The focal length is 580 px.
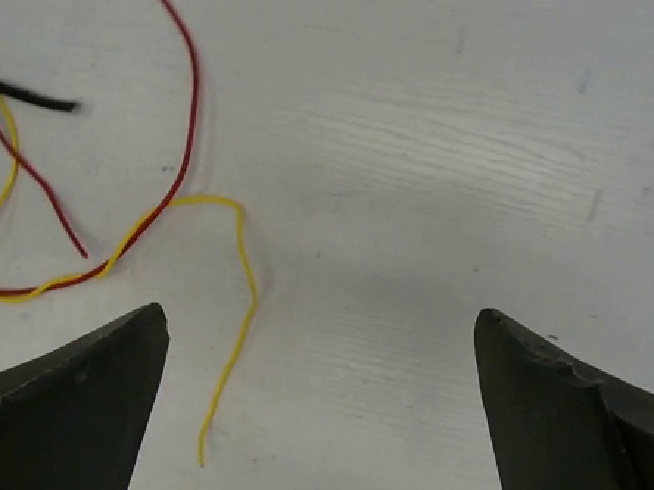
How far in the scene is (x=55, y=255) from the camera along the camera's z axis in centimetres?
34.4

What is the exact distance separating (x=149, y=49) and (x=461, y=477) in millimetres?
288

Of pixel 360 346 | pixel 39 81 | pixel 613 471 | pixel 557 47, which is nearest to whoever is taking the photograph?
pixel 613 471

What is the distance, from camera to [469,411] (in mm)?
301

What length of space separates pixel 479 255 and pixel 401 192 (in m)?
0.051

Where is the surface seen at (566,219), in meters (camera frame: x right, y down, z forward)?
(0.119, -0.012, 0.282)

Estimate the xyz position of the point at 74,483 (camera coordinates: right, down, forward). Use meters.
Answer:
(-0.043, 0.040, 0.097)

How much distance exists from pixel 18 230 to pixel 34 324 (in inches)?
2.26

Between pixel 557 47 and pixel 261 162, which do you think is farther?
pixel 261 162

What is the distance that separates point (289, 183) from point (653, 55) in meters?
0.188

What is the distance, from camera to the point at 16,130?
34.1cm

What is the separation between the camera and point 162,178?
325 millimetres

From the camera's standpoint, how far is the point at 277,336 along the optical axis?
0.319 m

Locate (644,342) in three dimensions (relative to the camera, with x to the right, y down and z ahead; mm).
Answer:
(158, 48, 280)

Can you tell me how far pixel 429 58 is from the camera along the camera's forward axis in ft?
0.948

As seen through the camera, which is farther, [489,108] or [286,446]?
[286,446]

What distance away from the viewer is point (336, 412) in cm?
31.6

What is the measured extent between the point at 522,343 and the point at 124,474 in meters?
0.087

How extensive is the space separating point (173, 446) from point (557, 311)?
23.0 centimetres

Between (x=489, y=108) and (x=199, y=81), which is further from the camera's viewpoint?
(x=199, y=81)

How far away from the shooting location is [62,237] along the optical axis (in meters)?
0.341

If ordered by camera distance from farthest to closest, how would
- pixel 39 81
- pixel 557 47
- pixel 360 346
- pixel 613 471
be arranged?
1. pixel 39 81
2. pixel 360 346
3. pixel 557 47
4. pixel 613 471

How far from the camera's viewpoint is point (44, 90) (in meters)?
0.335
